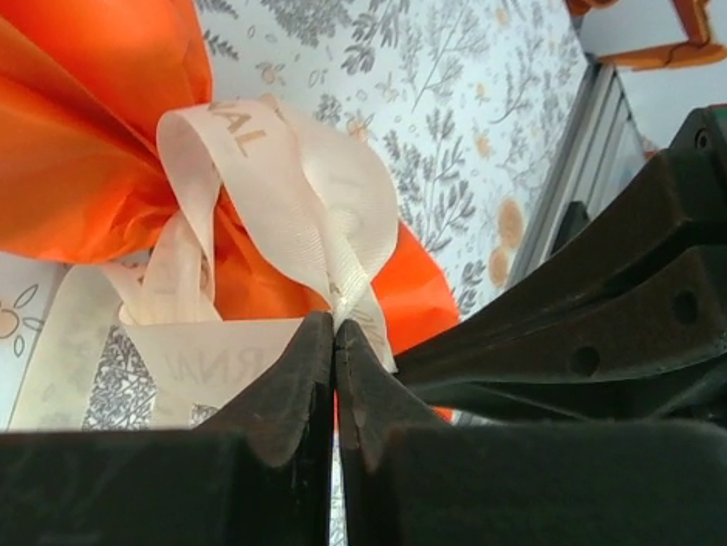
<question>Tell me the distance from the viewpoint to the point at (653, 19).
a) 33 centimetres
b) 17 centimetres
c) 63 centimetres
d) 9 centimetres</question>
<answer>c</answer>
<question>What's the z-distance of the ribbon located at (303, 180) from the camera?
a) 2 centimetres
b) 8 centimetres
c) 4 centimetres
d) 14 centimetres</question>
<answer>d</answer>
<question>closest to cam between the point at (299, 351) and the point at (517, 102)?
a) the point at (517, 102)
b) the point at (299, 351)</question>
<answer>b</answer>
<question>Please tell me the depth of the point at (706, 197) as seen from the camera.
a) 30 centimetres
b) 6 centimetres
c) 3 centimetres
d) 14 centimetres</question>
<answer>d</answer>
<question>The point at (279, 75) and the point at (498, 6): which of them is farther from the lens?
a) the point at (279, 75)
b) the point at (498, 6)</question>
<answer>b</answer>
